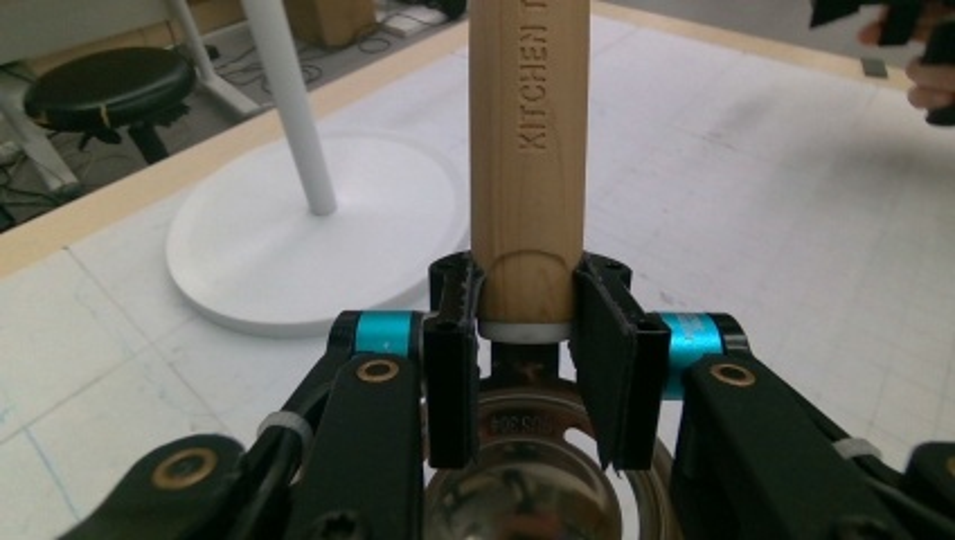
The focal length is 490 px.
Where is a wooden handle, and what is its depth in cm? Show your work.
Pixel: (528, 32)
Endpoints: (471, 162), (584, 162)
Size in the image = 584 - 471 = 113 px
Real size ≈ 2.3 cm
Distance from the camera = focal length × real size / size in the image = 490 × 2.3 / 113 = 10.0 cm
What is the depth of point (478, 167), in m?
0.10
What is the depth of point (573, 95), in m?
0.10
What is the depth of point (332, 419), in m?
0.06
